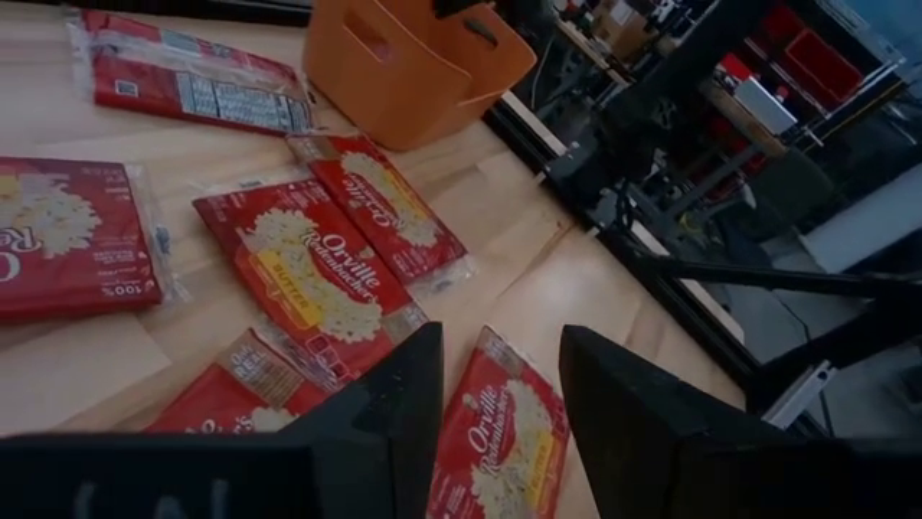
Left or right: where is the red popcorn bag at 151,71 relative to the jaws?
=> Left.
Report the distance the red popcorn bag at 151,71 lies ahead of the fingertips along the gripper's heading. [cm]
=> 27.6cm.
